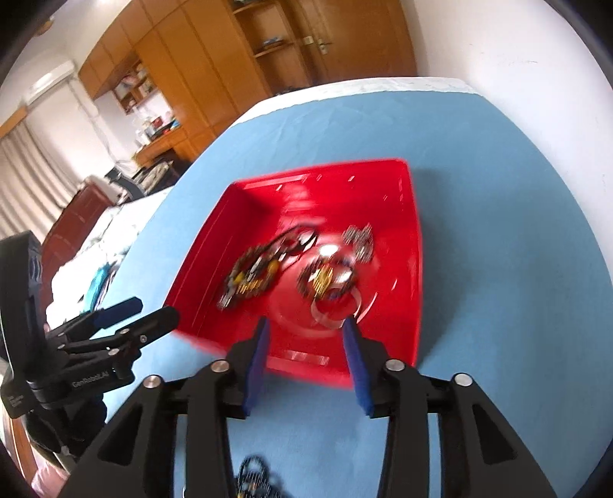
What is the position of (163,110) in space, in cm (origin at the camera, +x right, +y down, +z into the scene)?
(-194.3, -202.7, 224.7)

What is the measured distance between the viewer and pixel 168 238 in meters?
0.42

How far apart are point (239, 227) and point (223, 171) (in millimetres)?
272

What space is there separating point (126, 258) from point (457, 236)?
0.66m

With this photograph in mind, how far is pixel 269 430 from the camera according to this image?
6.74 inches

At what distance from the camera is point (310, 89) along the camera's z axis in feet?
2.68

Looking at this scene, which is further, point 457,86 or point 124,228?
point 124,228

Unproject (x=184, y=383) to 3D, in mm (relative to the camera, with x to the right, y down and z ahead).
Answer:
(-44, 43, 67)

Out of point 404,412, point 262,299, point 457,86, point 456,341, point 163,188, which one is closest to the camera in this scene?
point 404,412

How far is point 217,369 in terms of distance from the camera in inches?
2.77

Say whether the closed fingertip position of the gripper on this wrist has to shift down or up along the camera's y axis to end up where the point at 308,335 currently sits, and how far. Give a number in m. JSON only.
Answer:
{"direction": "down", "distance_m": 0.036}

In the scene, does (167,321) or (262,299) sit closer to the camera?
(167,321)

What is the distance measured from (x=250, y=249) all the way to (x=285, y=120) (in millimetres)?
508

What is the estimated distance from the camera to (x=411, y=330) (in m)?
0.19

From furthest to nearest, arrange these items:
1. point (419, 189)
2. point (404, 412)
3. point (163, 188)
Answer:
point (163, 188) → point (419, 189) → point (404, 412)

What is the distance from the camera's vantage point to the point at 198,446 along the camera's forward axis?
0.04 m

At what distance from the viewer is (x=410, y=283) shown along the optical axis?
215 mm

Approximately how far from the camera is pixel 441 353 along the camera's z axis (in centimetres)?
16.7

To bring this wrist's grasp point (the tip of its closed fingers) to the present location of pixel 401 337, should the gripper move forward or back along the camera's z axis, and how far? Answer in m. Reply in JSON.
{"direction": "forward", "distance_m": 0.060}

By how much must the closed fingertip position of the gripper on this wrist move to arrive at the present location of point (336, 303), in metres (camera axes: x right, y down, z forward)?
(0.027, 0.006, 0.100)

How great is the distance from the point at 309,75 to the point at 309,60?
0.21 meters

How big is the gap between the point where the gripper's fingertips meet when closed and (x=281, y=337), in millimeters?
110

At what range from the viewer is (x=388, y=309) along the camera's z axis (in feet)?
0.69

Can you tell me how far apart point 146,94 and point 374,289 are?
11.254 feet

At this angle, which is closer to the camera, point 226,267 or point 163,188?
point 226,267

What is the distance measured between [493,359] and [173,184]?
100.80 inches

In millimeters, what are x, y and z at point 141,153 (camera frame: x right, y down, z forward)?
(-2143, -1387, 2237)
